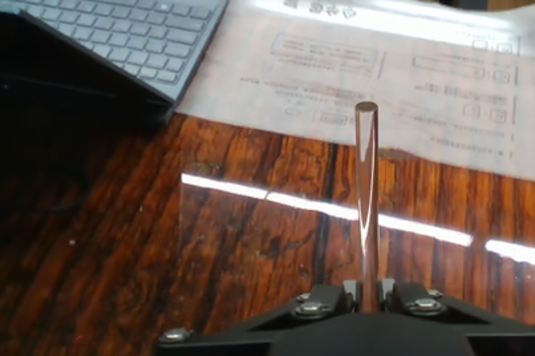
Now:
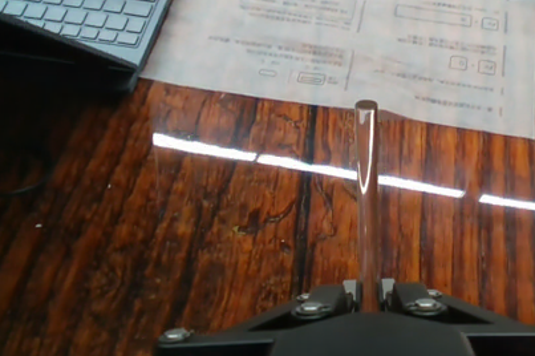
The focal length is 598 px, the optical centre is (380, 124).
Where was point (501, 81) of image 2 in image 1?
[511, 128]
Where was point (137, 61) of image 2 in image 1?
[174, 96]
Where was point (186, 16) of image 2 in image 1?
[220, 60]
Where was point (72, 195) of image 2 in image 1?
[106, 216]
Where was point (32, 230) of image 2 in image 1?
[65, 246]
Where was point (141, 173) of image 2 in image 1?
[171, 198]
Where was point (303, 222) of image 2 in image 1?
[321, 250]
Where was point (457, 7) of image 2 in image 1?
[470, 60]
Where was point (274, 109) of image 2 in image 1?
[297, 145]
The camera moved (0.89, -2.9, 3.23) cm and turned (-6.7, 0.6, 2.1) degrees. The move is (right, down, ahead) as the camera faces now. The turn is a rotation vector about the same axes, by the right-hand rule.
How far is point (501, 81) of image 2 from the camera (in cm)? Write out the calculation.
In image 1: (511, 128)
Lens distortion: small
Corrected for the turn = (511, 128) rotated by (6.7, -0.6, -2.1) degrees = (504, 53)
Parallax in y = 53 − 81 = -28 px
Pixels from centre = 53 − 124 = -71 px
Depth = (focal length × move down − pixels from centre × move ahead) ÷ parallax = (598 × (-2.9) − (-71) × 3.23) ÷ (-28) = (-1734.2 − (-229.33)) ÷ (-28) = -1504.87 ÷ (-28) = 53.7 cm
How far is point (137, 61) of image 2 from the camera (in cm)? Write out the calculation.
In image 1: (174, 96)
Lens distortion: small
Corrected for the turn = (174, 96) rotated by (6.7, -0.6, -2.1) degrees = (162, 33)
Parallax in y = 33 − 61 = -28 px
Pixels from centre = 33 − 124 = -91 px
Depth = (focal length × move down − pixels from centre × move ahead) ÷ parallax = (598 × (-2.9) − (-91) × 3.23) ÷ (-28) = (-1734.2 − (-293.93)) ÷ (-28) = -1440.27 ÷ (-28) = 51.4 cm
